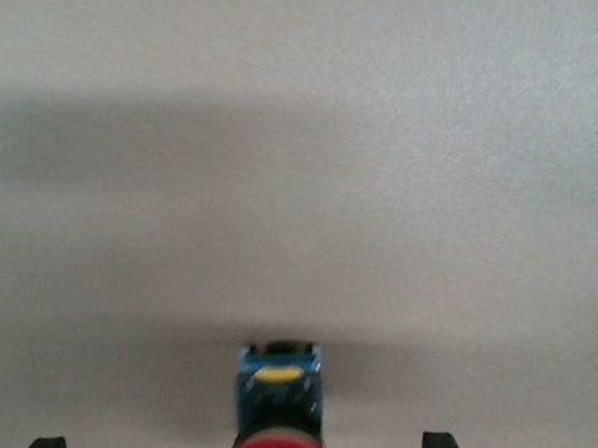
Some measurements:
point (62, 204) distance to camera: 21.9 cm.
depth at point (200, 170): 21.8 cm.
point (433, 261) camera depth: 22.7 cm.
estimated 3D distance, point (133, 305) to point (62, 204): 4.6 cm.
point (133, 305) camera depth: 22.7 cm.
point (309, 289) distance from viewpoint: 22.8 cm.
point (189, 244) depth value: 22.3 cm.
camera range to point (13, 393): 23.3 cm.
